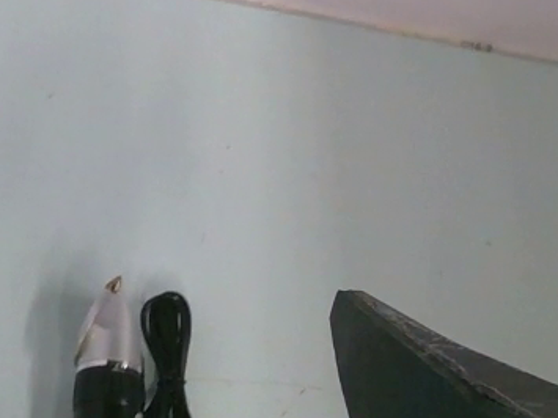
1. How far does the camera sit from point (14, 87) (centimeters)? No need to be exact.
52 centimeters
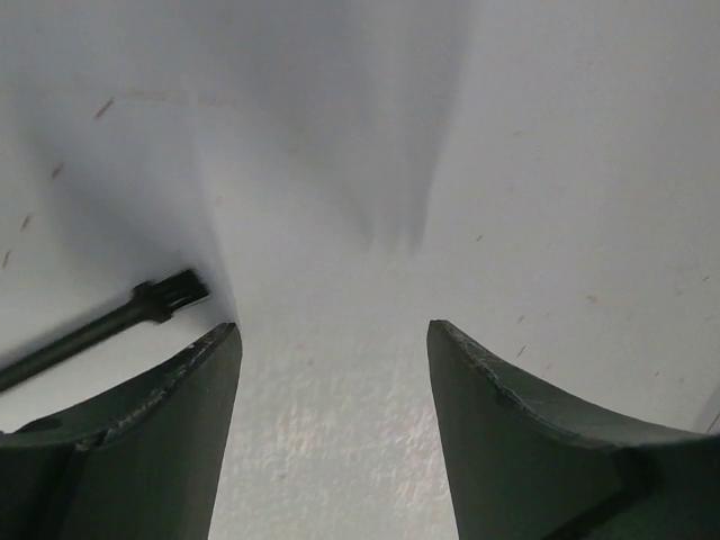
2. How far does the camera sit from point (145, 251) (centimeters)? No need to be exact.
13 centimeters
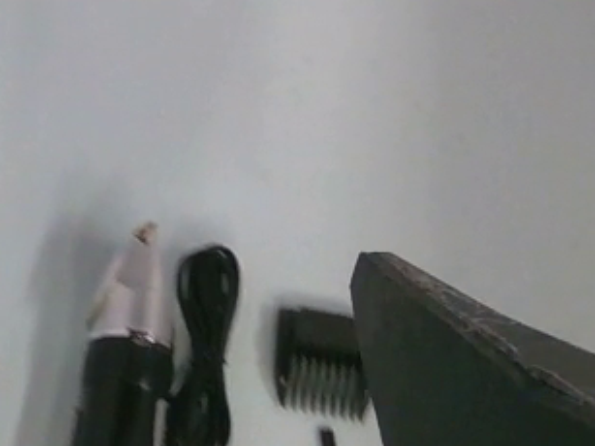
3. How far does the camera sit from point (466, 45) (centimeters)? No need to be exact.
57 centimeters
